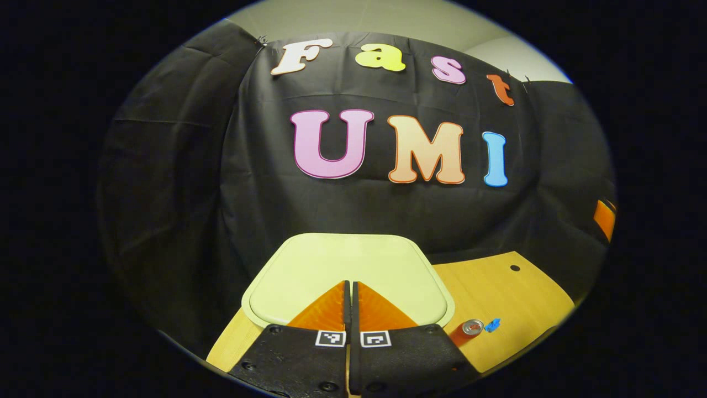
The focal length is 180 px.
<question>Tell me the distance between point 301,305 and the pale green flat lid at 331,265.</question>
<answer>The distance is about 7.7 cm.</answer>
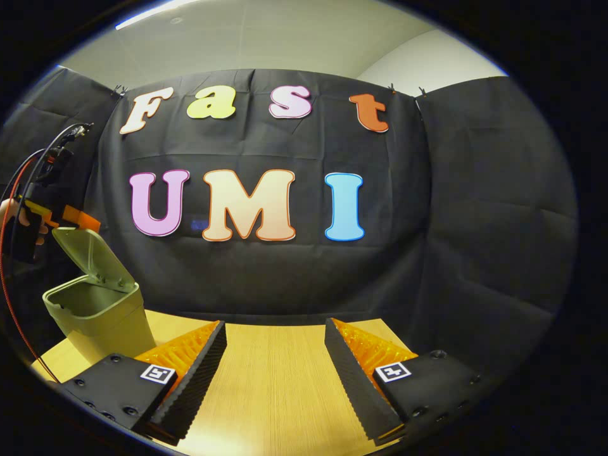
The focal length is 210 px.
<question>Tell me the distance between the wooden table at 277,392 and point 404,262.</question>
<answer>The distance is about 80.2 cm.</answer>
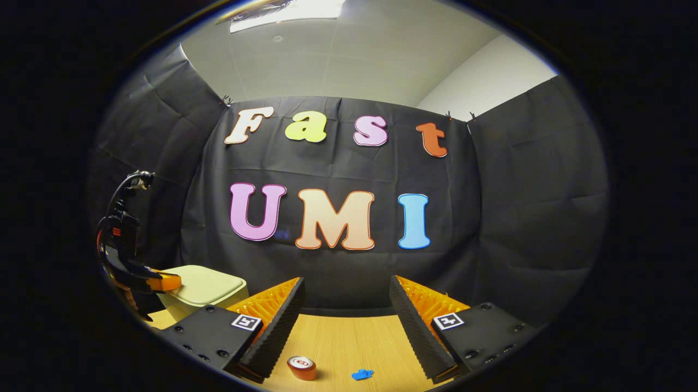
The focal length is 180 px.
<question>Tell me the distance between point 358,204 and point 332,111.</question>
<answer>The distance is about 61.0 cm.</answer>
